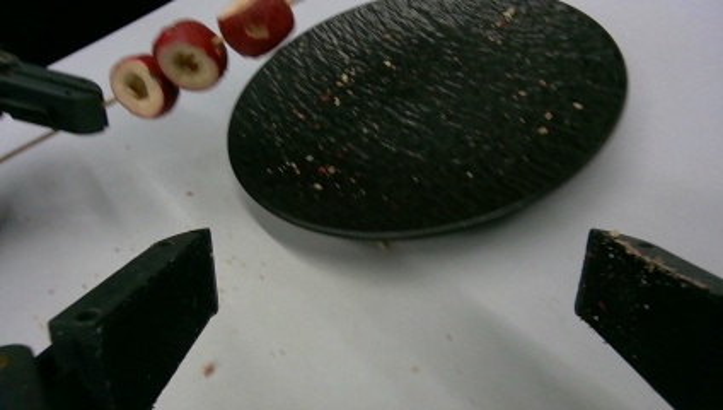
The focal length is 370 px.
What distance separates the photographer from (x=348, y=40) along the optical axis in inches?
10.20

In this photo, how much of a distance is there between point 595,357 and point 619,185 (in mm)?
78

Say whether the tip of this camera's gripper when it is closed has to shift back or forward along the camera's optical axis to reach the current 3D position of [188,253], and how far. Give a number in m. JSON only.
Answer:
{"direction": "back", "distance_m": 0.034}

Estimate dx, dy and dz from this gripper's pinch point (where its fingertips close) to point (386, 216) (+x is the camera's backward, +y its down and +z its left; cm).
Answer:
(-4.2, -0.2, -0.2)

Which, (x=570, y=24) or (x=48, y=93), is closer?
(x=48, y=93)

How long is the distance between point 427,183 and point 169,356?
0.406ft

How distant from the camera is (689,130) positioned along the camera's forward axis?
16.9 centimetres

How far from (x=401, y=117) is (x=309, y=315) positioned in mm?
117

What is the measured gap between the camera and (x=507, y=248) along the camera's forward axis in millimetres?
155

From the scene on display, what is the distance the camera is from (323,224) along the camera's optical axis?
0.513 ft

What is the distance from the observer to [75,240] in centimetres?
22.4

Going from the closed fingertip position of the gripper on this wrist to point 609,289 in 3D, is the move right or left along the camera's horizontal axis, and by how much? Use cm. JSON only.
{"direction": "right", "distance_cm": 4.3}

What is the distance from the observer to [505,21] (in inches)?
8.87

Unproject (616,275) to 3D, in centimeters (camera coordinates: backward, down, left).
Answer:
(-7.5, 1.4, -5.2)

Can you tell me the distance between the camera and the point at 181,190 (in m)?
0.228

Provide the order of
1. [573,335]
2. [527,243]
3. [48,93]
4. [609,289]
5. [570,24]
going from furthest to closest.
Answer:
[570,24] → [48,93] → [527,243] → [573,335] → [609,289]

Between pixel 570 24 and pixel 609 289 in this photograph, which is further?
pixel 570 24

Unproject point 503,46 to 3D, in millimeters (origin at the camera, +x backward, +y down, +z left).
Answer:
(-216, -92, -84)

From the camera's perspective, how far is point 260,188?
181mm

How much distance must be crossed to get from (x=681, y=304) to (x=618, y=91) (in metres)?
0.133

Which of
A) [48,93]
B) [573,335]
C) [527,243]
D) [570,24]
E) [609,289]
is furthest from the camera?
[570,24]

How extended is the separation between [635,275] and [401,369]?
8.8 cm

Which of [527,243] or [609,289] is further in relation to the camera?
[527,243]

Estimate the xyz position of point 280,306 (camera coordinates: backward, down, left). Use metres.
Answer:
(-0.163, 0.045, 0.035)

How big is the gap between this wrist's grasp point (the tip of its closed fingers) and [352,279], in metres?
0.058

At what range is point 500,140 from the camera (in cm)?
17.5

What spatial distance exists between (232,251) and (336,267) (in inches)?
2.28
